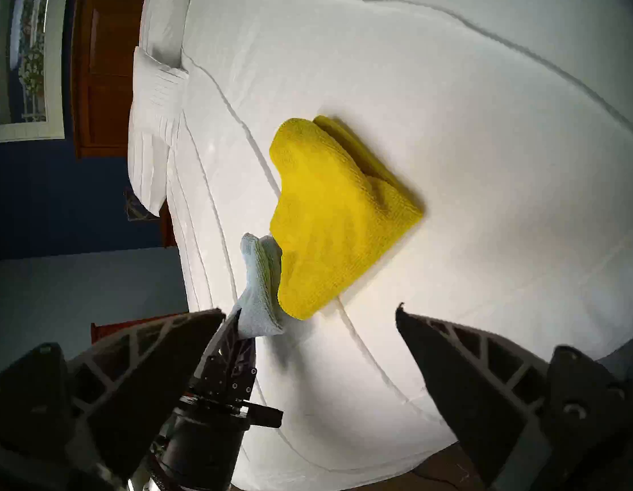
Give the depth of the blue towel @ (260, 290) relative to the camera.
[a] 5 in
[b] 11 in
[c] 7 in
[b]
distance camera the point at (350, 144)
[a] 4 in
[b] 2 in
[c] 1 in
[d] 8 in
[d]
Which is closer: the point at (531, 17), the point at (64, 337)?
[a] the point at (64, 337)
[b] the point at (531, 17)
[b]
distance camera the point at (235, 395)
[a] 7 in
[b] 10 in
[b]
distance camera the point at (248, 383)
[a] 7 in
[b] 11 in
[b]
